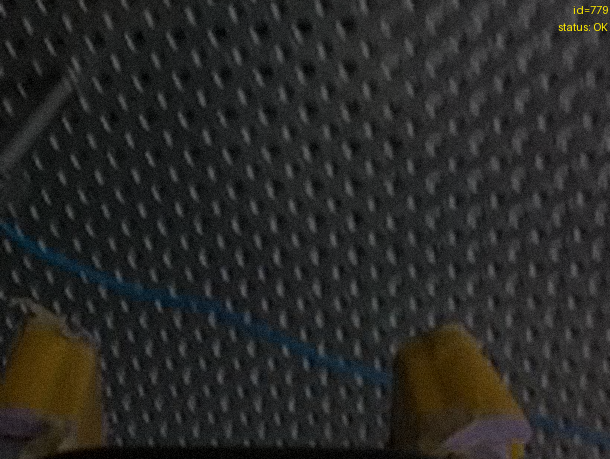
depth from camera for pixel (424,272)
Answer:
Close to 476 mm.
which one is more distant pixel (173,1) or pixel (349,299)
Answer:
Pixel (349,299) is further away.
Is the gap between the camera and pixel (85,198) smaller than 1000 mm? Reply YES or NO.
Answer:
YES.
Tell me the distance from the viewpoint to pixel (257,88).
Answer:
Pixel (257,88) sits about 430 mm away.
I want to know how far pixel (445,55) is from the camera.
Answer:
About 418 mm.
